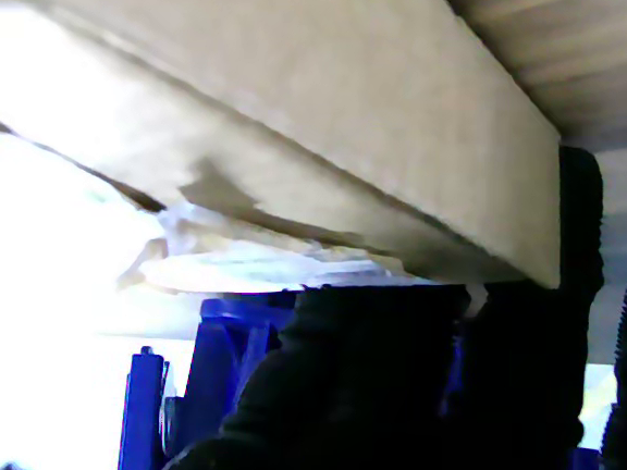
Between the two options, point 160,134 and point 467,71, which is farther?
point 467,71

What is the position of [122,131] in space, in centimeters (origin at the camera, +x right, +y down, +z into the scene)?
(-1.9, -1.1, 6.0)

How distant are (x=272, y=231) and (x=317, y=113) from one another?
0.93 inches

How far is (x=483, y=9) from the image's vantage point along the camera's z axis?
0.274 feet

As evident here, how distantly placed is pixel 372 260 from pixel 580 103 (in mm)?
49

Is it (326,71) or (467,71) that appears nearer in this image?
(326,71)

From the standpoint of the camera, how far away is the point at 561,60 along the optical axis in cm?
9.1

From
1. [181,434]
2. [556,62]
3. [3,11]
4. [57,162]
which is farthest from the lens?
[181,434]

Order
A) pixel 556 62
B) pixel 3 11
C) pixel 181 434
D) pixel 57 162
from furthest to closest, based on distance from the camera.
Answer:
pixel 181 434 > pixel 556 62 > pixel 57 162 > pixel 3 11

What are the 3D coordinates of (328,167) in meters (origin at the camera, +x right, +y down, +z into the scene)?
(0.002, -0.008, 0.065)

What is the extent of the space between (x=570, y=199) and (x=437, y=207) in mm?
45

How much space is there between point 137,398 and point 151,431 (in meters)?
0.016

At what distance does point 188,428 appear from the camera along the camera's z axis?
29.4cm

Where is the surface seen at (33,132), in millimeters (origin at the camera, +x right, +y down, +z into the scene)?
(-28, -11, 61)

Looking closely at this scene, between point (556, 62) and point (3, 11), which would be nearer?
point (3, 11)

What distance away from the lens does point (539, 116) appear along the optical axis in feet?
0.338

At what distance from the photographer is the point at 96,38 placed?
4.7 cm

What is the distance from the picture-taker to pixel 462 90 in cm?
8.4

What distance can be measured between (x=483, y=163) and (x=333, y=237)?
0.083 feet

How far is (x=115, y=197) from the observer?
0.074m

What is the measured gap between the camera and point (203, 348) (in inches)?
12.20

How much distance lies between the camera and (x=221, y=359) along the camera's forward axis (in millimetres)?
304
